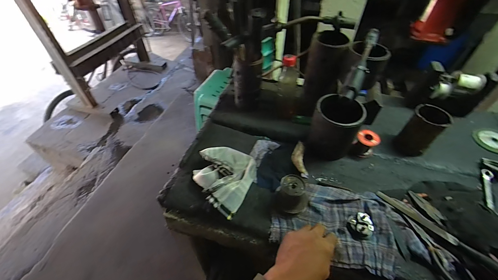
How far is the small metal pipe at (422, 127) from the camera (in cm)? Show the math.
Opposite edges: (441, 108), (397, 152)
Real size ≈ 15.6 cm
Apparent size = √((441 − 397)² + (152 − 108)²) = 62 px
Focal length ≈ 220 px
Depth = focal length × real size ÷ apparent size = 220 × 15.6 ÷ 62 = 55.4 cm
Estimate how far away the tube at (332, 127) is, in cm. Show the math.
Opposite edges: (345, 98), (324, 159)
Real size ≈ 16.0 cm
Apparent size = √((345 − 324)² + (159 − 98)²) = 65 px
Depth = focal length × real size ÷ apparent size = 220 × 16.0 ÷ 65 = 54.2 cm
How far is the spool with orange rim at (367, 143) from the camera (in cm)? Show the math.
Opposite edges: (371, 130), (359, 157)
Real size ≈ 7.6 cm
Apparent size = √((371 − 359)² + (157 − 130)²) = 30 px
Depth = focal length × real size ÷ apparent size = 220 × 7.6 ÷ 30 = 55.7 cm
